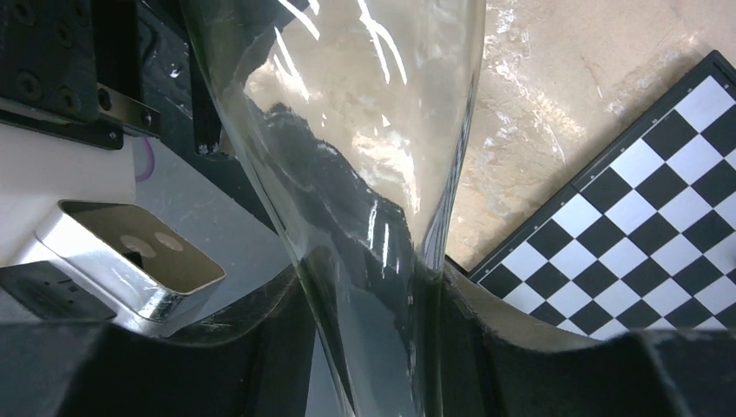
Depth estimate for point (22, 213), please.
Approx. 8.8 centimeters

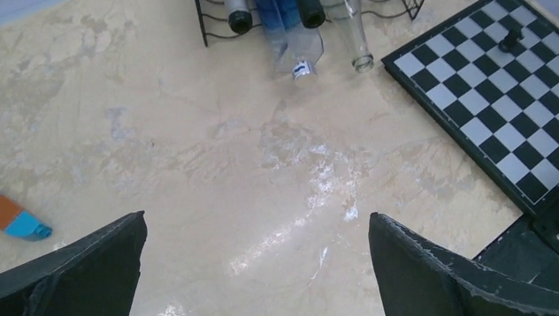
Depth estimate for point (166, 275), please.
Approx. 46.8 centimeters

